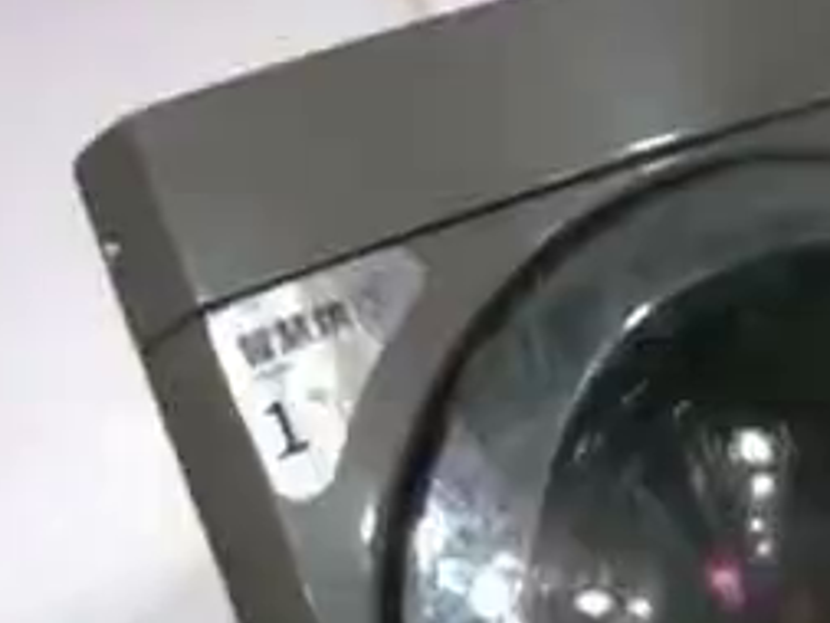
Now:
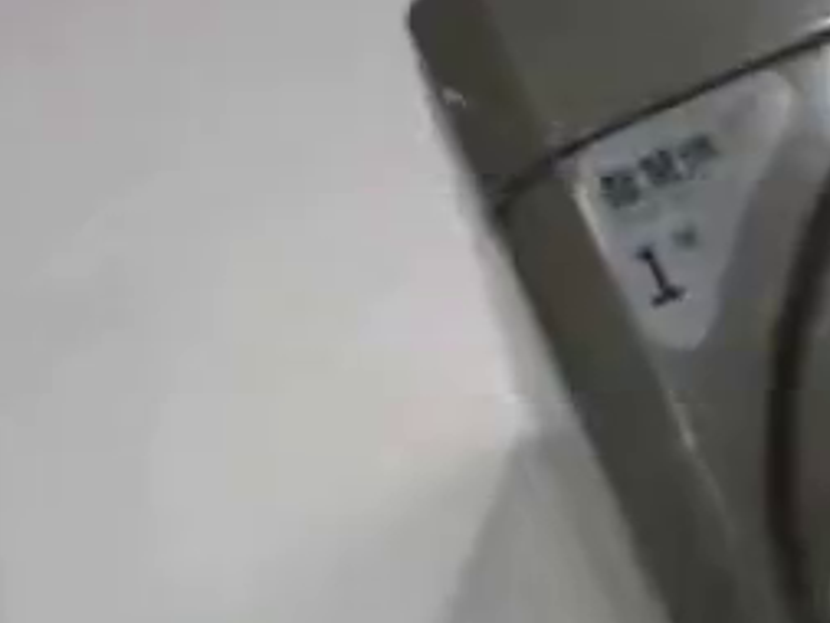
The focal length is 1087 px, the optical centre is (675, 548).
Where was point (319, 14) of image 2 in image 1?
[93, 103]
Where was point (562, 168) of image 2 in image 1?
[202, 325]
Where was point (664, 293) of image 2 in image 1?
[290, 446]
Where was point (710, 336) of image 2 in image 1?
[331, 488]
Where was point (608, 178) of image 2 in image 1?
[244, 337]
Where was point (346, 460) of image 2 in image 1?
[91, 547]
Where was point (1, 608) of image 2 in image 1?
out of view
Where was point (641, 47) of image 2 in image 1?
[286, 220]
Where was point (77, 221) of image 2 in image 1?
out of view
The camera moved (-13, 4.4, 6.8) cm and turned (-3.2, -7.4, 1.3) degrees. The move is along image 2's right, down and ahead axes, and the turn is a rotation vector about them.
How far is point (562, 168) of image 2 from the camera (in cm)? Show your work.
Same point in image 1: (202, 325)
Lens distortion: small
Without the rotation = (202, 325) rotated by (3.2, 7.4, -1.3) degrees = (351, 282)
Parallax in x = 351 − 562 = -211 px
Pixels from centre = 351 − 675 = -324 px
Depth = (focal length × move right − pixels from centre × move ahead) ÷ parallax = (1087 × (-13) − (-324) × 6.8) ÷ (-211) = (-14131 − (-2203.2)) ÷ (-211) = -11927.8 ÷ (-211) = 56.5 cm
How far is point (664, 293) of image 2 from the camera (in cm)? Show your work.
Same point in image 1: (290, 446)
Lens distortion: small
Without the rotation = (290, 446) rotated by (3.2, 7.4, -1.3) degrees = (437, 396)
Parallax in x = 437 − 664 = -227 px
Pixels from centre = 437 − 675 = -238 px
Depth = (focal length × move right − pixels from centre × move ahead) ÷ parallax = (1087 × (-13) − (-238) × 6.8) ÷ (-227) = (-14131 − (-1618.4)) ÷ (-227) = -12512.6 ÷ (-227) = 55.1 cm
